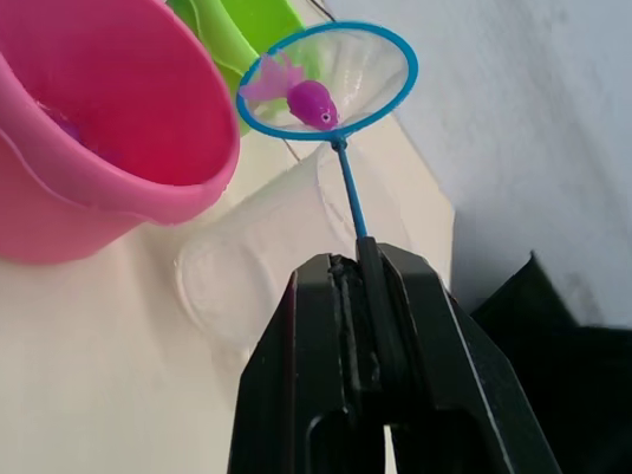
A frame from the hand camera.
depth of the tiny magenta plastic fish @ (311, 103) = 19.8 cm
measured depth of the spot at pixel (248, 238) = 23.1 cm
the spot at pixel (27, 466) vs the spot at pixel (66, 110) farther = the spot at pixel (66, 110)
